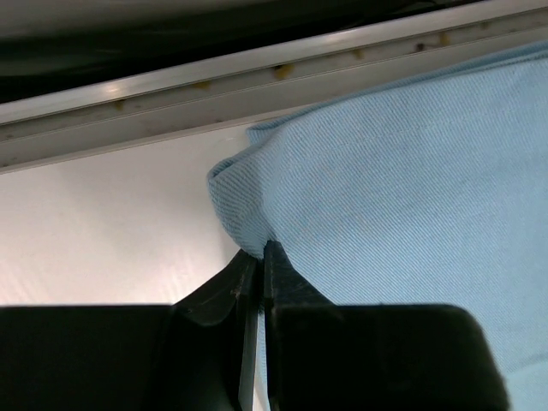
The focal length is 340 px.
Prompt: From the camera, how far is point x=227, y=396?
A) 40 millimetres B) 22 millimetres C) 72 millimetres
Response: C) 72 millimetres

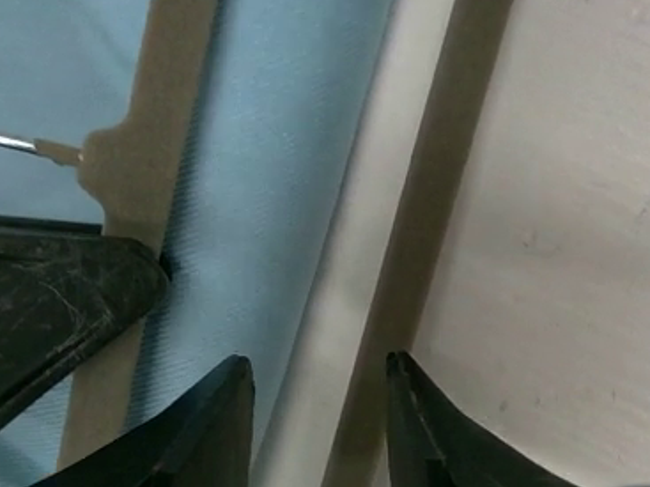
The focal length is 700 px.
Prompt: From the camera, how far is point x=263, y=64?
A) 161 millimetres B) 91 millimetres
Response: A) 161 millimetres

